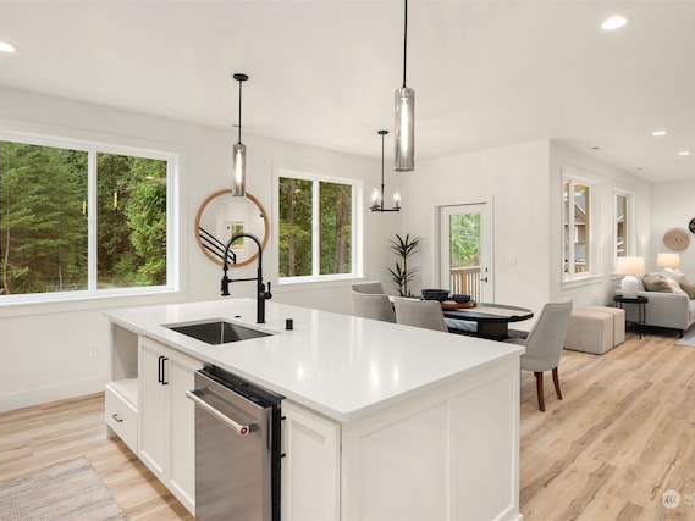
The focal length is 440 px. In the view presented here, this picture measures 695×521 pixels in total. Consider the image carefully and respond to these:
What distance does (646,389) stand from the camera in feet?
12.8

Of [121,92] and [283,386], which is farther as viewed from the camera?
[121,92]

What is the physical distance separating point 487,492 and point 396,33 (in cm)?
246

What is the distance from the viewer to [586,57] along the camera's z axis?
2.92 m

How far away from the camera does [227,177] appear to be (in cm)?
482

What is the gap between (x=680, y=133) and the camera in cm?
494

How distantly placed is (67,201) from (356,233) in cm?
349

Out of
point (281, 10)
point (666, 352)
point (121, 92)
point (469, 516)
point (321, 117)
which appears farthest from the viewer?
point (666, 352)

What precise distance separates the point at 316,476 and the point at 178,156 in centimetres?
390

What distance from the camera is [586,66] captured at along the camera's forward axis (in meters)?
3.06

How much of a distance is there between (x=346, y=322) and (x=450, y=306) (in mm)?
1638

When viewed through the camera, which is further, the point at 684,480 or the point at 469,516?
the point at 684,480

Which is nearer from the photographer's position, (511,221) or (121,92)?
(121,92)

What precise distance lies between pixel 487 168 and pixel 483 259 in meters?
1.21

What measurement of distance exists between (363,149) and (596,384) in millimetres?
3781

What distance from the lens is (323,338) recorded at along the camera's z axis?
2.11m

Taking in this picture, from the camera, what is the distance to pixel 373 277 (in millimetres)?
6323

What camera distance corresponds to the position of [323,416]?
1.31m

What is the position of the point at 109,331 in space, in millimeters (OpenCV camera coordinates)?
(-1571, 469, 2946)

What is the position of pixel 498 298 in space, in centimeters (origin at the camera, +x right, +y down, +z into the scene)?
(200, 50, 570)

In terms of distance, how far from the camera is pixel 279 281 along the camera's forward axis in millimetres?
5303

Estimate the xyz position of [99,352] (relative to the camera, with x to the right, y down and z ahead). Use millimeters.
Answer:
(-2249, 833, 4053)

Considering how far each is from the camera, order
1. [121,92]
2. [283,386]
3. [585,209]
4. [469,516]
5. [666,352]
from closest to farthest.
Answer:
1. [283,386]
2. [469,516]
3. [121,92]
4. [666,352]
5. [585,209]
